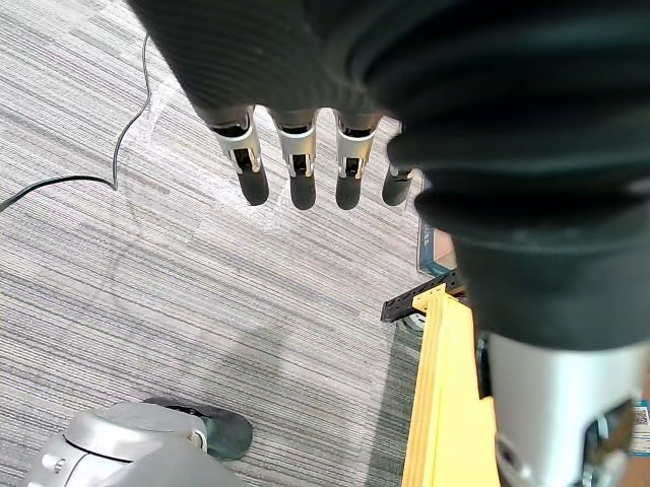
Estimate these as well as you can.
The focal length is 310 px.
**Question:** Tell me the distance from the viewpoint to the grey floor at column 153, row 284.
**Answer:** Roughly 550mm.

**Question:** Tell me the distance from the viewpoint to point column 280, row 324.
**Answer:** Roughly 617mm.

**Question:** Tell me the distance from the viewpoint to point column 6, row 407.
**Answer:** Roughly 410mm.

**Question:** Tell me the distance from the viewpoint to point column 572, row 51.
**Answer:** Roughly 41mm.

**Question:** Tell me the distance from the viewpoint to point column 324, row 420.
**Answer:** Roughly 579mm.

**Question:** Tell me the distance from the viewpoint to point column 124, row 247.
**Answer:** Roughly 555mm.

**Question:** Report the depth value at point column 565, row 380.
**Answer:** Looks like 52mm.

